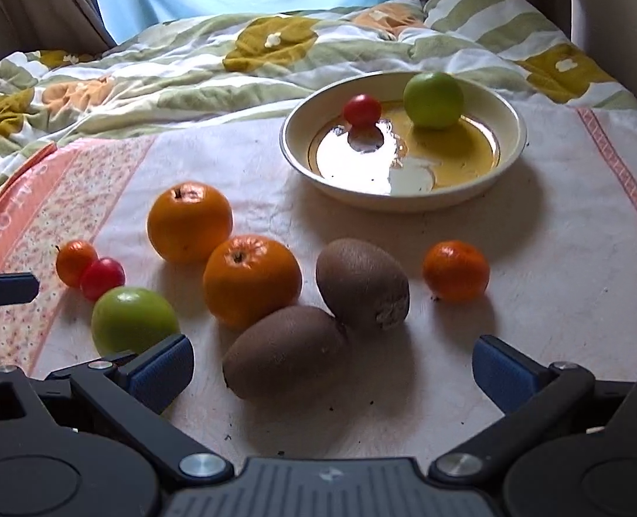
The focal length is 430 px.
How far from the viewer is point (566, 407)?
0.231 feet

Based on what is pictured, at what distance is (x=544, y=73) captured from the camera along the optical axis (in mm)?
779

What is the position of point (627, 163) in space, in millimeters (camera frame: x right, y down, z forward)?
(271, -80, 307)

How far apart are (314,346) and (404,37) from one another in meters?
0.985

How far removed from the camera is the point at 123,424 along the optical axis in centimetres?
6.8

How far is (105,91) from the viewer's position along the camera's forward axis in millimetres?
1001

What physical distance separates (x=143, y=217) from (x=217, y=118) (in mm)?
549

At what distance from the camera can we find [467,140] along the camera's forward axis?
0.346 meters

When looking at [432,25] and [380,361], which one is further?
[432,25]

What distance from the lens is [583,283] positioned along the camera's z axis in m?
0.240

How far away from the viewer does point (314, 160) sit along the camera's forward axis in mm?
355

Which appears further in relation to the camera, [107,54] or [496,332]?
[107,54]

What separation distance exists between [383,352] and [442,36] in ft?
2.725

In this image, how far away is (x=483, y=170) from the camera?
12.43 inches

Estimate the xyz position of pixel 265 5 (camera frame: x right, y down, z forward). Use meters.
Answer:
(-0.198, -0.919, 1.397)

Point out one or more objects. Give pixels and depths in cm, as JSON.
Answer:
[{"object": "plate", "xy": [511, 151], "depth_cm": 30.0}, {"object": "table", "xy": [587, 250], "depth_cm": 25.6}, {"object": "red cherry tomato", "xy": [363, 110], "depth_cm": 36.7}, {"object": "small mandarin", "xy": [456, 269], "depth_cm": 23.2}, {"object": "flowery quilt", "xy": [218, 69], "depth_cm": 97.8}, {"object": "kiwi", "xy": [285, 359], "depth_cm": 20.5}]

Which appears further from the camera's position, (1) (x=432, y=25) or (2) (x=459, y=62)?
(1) (x=432, y=25)

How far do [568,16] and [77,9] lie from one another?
174.6cm
